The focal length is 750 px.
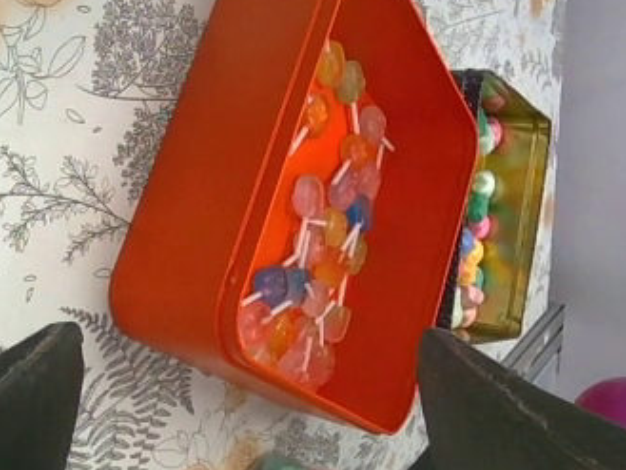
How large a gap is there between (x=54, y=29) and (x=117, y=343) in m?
0.12

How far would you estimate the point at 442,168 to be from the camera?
444 mm

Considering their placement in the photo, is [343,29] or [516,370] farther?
[516,370]

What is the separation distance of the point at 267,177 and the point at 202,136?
38 mm

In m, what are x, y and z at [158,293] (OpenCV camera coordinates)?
(-0.056, 0.021, 0.268)

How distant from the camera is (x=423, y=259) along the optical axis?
0.43 meters

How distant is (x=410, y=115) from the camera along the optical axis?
1.458ft

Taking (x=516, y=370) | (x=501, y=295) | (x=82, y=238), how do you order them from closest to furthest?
(x=82, y=238), (x=501, y=295), (x=516, y=370)

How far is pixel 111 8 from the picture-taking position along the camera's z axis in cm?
26.6

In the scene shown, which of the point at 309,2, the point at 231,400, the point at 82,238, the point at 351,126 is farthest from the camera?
the point at 351,126

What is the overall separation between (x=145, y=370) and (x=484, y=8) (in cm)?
42.4

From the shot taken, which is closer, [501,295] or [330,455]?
[330,455]

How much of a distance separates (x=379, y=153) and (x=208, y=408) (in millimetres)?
192

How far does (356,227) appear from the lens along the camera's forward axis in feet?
1.39

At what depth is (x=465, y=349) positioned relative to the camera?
12.9cm

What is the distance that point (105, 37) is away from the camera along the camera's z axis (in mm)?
265

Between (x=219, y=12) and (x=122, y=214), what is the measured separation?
0.10 metres

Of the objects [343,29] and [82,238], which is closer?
[82,238]

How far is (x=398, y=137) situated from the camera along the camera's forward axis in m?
0.46

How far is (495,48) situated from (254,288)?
1.234 ft

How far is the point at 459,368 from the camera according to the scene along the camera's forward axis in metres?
0.12

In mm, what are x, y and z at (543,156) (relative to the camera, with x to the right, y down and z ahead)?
(176, -60, 590)

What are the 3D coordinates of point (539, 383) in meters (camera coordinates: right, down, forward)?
(0.266, 0.175, 0.898)
